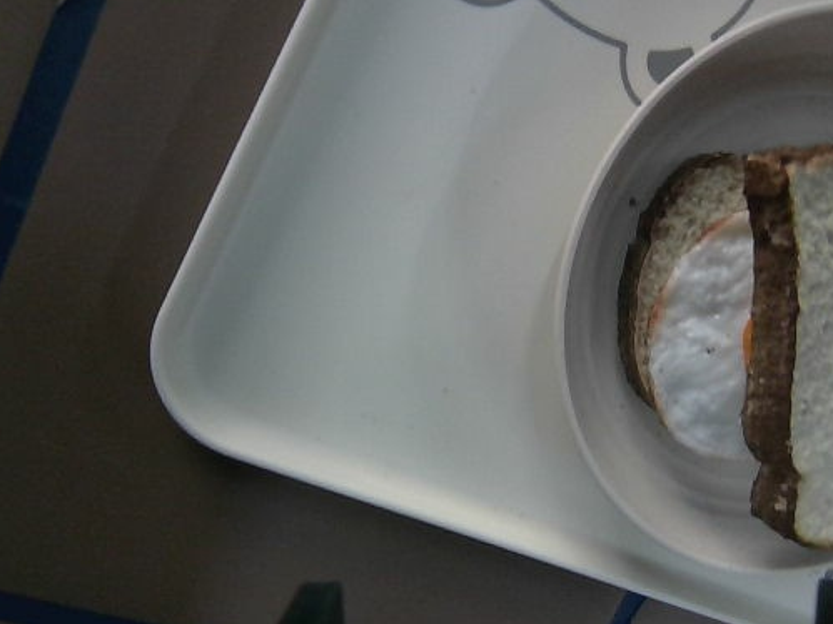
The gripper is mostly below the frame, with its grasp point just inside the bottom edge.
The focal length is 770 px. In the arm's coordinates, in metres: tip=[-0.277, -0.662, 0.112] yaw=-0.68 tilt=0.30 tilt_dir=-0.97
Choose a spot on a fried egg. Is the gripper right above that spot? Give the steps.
Fried egg: pixel (698, 327)
Where the gripper would land: (461, 438)
Error right in the image ≈ 0.072 m
Error up in the image ≈ 0.036 m
Image right, in the arm's axes = (cos(yaw), sin(yaw)) = (cos(-0.68), sin(-0.68)) = (0.778, -0.629)
Image up, in the arm's axes = (-sin(yaw), cos(yaw)) = (0.629, 0.778)
Move = error right × image right + error up × image up = 0.072 × (0.778, -0.629) + 0.036 × (0.629, 0.778) = (0.079, -0.017) m
New position = tip + move = (-0.277, -0.662) + (0.079, -0.017) = (-0.198, -0.679) m
Distance to move = √(0.079² + (-0.017)²) = 0.081 m
Lined up (within 0.02 m)? 0.081 ≥ 0.02, so no
